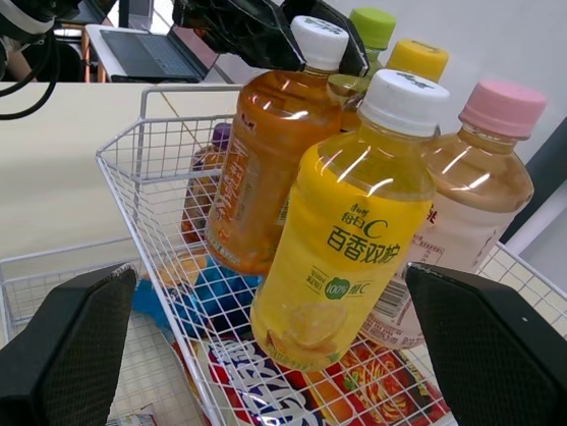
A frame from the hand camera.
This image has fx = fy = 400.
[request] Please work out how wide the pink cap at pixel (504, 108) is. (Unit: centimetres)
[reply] roughly 3 centimetres
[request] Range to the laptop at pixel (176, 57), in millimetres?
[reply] I'd estimate 1204 millimetres.
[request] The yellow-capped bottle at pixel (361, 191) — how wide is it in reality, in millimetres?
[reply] roughly 53 millimetres
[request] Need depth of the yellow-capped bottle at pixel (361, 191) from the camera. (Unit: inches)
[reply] Close to 6 inches.
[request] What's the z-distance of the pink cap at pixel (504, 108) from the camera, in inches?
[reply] 7 inches from the camera.
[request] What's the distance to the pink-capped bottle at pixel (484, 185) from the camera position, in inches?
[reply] The pink-capped bottle at pixel (484, 185) sits about 7 inches away.
